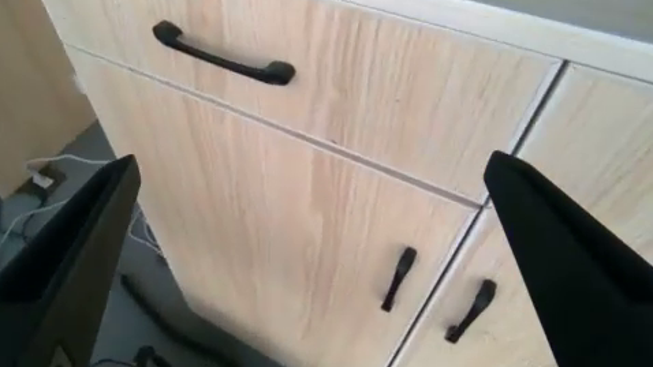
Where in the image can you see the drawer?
[366,78]

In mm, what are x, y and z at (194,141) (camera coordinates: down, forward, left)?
(-44, 450, 138)

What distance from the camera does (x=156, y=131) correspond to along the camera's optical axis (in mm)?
473

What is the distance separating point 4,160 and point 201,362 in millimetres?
848

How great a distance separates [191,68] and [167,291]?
89.4cm

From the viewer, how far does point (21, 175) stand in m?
1.296

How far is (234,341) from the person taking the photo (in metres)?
1.050

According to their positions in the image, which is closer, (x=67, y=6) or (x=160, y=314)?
(x=67, y=6)

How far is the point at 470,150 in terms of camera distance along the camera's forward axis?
12.03 inches

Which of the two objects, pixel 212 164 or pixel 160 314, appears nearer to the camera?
pixel 212 164

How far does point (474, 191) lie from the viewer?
331mm

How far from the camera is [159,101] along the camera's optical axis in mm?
429

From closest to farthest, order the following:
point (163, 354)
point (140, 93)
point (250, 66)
point (250, 66)
point (140, 93)
point (163, 354)

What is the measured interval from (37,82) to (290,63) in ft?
4.012

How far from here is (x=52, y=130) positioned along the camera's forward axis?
132.7 centimetres

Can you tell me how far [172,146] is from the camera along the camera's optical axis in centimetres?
48.2

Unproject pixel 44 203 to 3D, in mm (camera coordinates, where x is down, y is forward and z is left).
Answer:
(64, 1273, 870)

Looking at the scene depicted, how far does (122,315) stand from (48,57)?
771 mm
